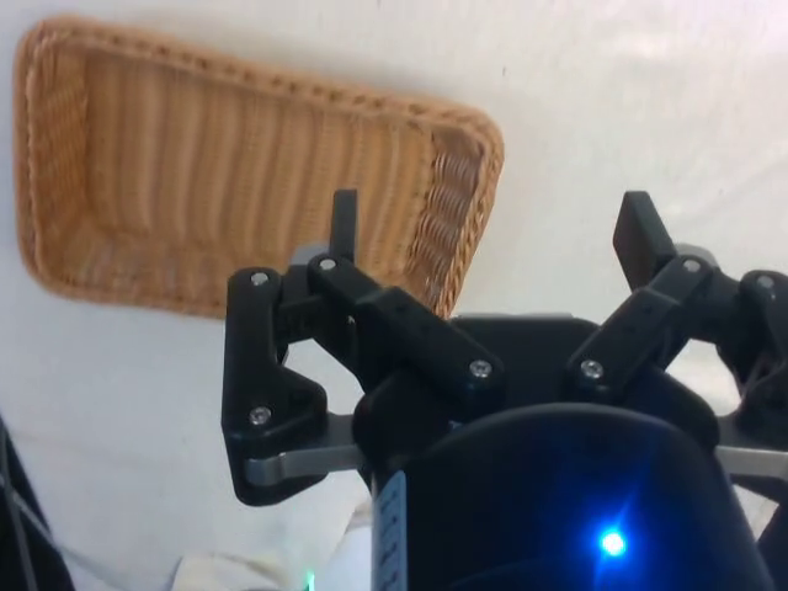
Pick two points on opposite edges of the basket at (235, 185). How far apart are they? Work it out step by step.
Actual size ~ 29.8 cm
Opposite edges: (14, 145), (480, 236)
Size in the image = sqrt((480 - 14)**2 + (236 - 145)**2) = 475 px
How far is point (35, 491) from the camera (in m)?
0.744
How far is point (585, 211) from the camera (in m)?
0.586
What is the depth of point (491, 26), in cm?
48.6
